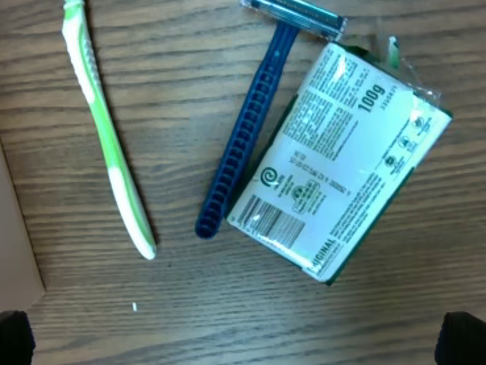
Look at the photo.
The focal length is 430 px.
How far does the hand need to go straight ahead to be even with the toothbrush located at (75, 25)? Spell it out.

thirteen centimetres

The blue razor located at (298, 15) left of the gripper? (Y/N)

N

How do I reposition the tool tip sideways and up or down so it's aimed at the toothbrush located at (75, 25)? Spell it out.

left by seven centimetres, up by five centimetres

